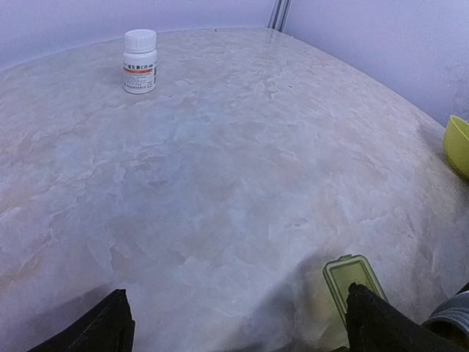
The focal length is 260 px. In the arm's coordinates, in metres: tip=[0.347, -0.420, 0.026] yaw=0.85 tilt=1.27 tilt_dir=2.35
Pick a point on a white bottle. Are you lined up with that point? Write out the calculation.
White bottle: at (141, 40)
Going straight down, the gripper lands at: (229, 317)
Error right in the image ≈ -0.090 m
Error up in the image ≈ 0.193 m
Image right, in the arm's axes = (cos(yaw), sin(yaw)) = (cos(0.85), sin(0.85)) = (0.660, 0.751)
Image up, in the arm's axes = (-sin(yaw), cos(yaw)) = (-0.751, 0.660)
Move = error right × image right + error up × image up = -0.090 × (0.660, 0.751) + 0.193 × (-0.751, 0.660) = (-0.204, 0.060) m
New position = tip + move = (0.347, -0.420) + (-0.204, 0.060) = (0.143, -0.360) m
Length of the move = √((-0.204)² + 0.060²) = 0.213 m
Lined up (within 0.02 m)? 0.213 ≥ 0.02, so no
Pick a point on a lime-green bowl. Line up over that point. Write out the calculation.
Lime-green bowl: at (456, 135)
Going straight down, the gripper lands at: (229, 317)
Error right in the image ≈ 0.283 m
Error up in the image ≈ 0.174 m
Image right, in the arm's axes = (cos(yaw), sin(yaw)) = (cos(0.85), sin(0.85)) = (0.660, 0.751)
Image up, in the arm's axes = (-sin(yaw), cos(yaw)) = (-0.751, 0.660)
Move = error right × image right + error up × image up = 0.283 × (0.660, 0.751) + 0.174 × (-0.751, 0.660) = (0.056, 0.327) m
New position = tip + move = (0.347, -0.420) + (0.056, 0.327) = (0.403, -0.093) m
Length of the move = √(0.056² + 0.327²) = 0.332 m
Lined up already (within 0.02 m)? 0.332 ≥ 0.02, so no
